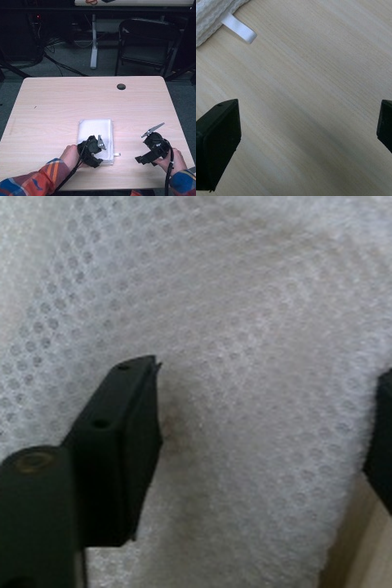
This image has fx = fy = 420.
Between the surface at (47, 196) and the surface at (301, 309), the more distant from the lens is the surface at (47, 196).
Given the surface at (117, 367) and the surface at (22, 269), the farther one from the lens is the surface at (22, 269).
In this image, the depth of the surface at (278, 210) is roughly 10.2 centimetres.
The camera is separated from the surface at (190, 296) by 11.0 centimetres.
